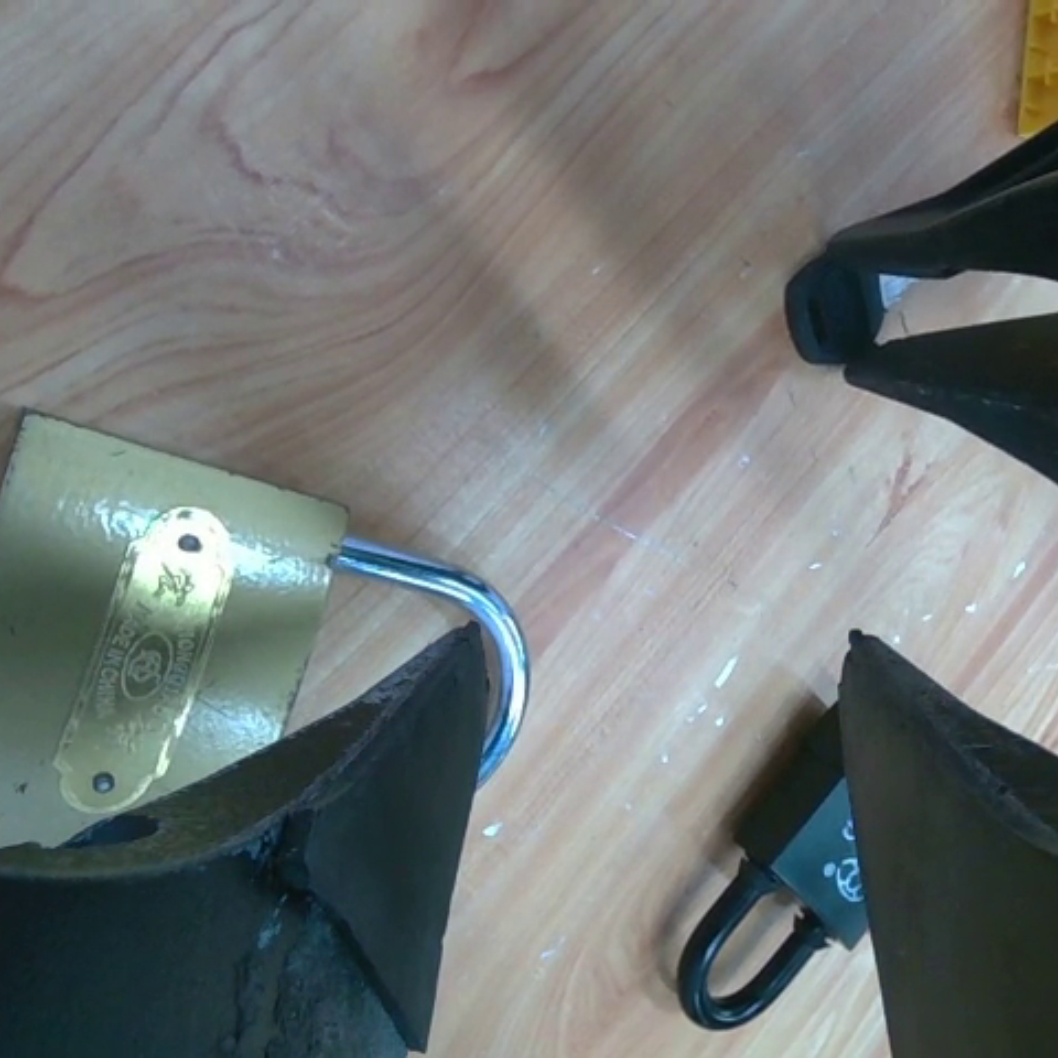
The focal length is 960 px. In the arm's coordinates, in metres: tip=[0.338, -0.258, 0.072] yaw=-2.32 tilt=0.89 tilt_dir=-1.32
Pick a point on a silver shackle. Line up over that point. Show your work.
Silver shackle: at (479, 598)
Spot straight below the gripper: (494, 574)
Gap right in the image ~ -0.008 m
Gap up in the image ~ -0.002 m
Image right, in the arm's axes = (cos(yaw), sin(yaw)) = (cos(-2.32), sin(-2.32)) = (-0.681, -0.732)
Image up, in the arm's axes = (-sin(yaw), cos(yaw)) = (0.732, -0.681)
Move = gap right * image right + gap up * image up = -0.008 * (-0.681, -0.732) + (-0.002) * (0.732, -0.681) = (0.004, 0.007) m
Goal = tip + move = (0.338, -0.258) + (0.004, 0.007) = (0.342, -0.251) m
Length of the move = sqrt(0.004**2 + 0.007**2) = 0.008 m
Lined up already (within 0.02 m)? 0.008 < 0.02, so yes
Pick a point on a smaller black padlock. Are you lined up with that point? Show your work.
Smaller black padlock: at (801, 836)
Spot straight below the gripper: (494, 574)
Gap right in the image ~ 0.076 m
Gap up in the image ~ -0.074 m
Image right, in the arm's axes = (cos(yaw), sin(yaw)) = (cos(-2.32), sin(-2.32)) = (-0.681, -0.732)
Image up, in the arm's axes = (-sin(yaw), cos(yaw)) = (0.732, -0.681)
Move = gap right * image right + gap up * image up = 0.076 * (-0.681, -0.732) + (-0.074) * (0.732, -0.681) = (-0.106, -0.005) m
Goal = tip + move = (0.338, -0.258) + (-0.106, -0.005) = (0.232, -0.263) m
Length of the move = sqrt((-0.106)**2 + (-0.005)**2) = 0.106 m
Lined up (within 0.02 m)? 0.106 >= 0.02, so no
